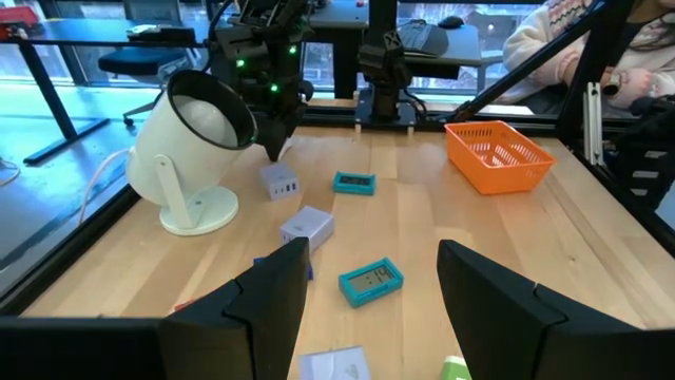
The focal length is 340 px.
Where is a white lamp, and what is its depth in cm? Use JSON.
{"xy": [200, 130], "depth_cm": 38.5}
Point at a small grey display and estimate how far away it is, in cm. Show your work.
Location: (375, 276)
Endpoints: (353, 286), (389, 271)
Size in pixels = sqrt((389 - 353)^2 + (286 - 271)^2) = 39 px
True size ≈ 4.4 cm
Depth = focal length * true size / size in pixels = 340 * 4.4 / 39 = 38.4 cm
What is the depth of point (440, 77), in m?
0.980
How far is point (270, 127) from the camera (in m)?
0.497
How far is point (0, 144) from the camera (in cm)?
250.1
